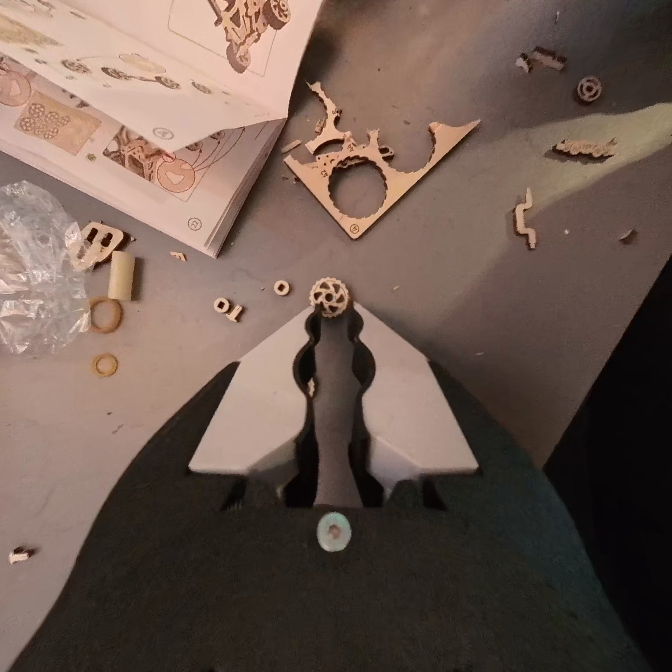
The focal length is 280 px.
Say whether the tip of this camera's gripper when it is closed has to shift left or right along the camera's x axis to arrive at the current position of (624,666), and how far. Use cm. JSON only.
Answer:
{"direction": "right", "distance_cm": 4.0}

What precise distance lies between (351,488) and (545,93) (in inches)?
9.70

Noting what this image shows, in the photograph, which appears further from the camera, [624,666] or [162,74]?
[162,74]

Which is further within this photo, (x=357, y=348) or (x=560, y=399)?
(x=560, y=399)

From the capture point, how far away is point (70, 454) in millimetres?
156

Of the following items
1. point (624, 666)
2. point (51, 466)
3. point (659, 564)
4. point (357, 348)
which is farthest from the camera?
point (51, 466)

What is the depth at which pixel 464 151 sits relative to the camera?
159 mm

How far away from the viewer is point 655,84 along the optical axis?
0.518 feet

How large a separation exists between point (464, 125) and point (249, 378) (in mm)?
179

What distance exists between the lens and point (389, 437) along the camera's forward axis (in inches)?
2.74

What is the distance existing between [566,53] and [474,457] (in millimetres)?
231

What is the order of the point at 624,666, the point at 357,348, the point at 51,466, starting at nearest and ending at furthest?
the point at 624,666 → the point at 357,348 → the point at 51,466

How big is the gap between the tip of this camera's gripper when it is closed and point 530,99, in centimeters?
16.0

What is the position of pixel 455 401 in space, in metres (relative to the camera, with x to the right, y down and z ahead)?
(0.034, 0.019, 0.080)

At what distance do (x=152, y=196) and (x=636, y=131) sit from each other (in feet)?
0.868

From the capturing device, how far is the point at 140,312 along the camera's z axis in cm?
15.7

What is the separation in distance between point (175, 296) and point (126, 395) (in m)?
0.061

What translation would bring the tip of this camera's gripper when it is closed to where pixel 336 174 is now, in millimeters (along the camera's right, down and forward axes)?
(0, -75, 7)

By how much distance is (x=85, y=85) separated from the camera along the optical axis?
101mm

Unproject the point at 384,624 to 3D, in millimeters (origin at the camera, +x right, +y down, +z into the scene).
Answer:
(7, 41, 40)

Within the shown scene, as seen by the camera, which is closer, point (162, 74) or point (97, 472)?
point (162, 74)

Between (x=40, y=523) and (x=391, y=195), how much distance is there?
0.866ft

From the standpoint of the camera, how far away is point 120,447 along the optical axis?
156 mm

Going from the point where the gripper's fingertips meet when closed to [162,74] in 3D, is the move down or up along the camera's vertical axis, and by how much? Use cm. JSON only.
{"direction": "up", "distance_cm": 10.6}

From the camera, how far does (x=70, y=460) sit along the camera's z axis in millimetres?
156

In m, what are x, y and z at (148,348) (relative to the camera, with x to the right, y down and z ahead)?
(-0.105, 0.007, 0.157)

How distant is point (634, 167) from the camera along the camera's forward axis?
0.158 meters
